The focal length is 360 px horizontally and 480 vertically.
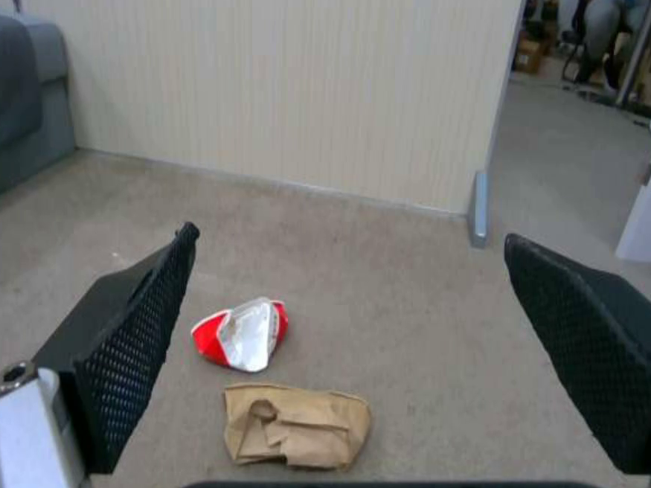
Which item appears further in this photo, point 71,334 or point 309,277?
point 309,277

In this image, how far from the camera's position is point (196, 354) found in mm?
590

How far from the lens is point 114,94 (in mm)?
1075

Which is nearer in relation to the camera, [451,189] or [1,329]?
[1,329]

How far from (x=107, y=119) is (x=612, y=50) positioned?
150.71 inches

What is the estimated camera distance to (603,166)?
5.283 ft

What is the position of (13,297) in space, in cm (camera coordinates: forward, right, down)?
(65.2, -56.4, 7.2)

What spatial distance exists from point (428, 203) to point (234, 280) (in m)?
0.600

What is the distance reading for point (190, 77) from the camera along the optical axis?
1032 mm

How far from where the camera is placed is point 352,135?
103.2 cm

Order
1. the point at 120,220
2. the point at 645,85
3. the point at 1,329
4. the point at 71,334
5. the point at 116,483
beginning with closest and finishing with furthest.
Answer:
1. the point at 71,334
2. the point at 116,483
3. the point at 1,329
4. the point at 120,220
5. the point at 645,85

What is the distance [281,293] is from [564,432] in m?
0.503

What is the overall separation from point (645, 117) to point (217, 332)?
3140 millimetres

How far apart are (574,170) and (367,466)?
4.907 ft

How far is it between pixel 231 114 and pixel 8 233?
56.4 centimetres

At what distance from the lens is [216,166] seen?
3.657 ft

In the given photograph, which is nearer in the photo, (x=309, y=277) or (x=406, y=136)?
(x=309, y=277)

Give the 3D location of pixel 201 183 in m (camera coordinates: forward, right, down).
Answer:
(1.068, -0.363, -0.133)

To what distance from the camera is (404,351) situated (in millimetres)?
641

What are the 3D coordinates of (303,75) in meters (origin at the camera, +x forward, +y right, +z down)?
(0.994, -0.061, -0.342)

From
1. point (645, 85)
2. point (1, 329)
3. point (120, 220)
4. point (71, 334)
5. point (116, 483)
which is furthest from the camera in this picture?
point (645, 85)

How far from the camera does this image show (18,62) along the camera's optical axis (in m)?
0.880

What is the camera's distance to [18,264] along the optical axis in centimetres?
72.1
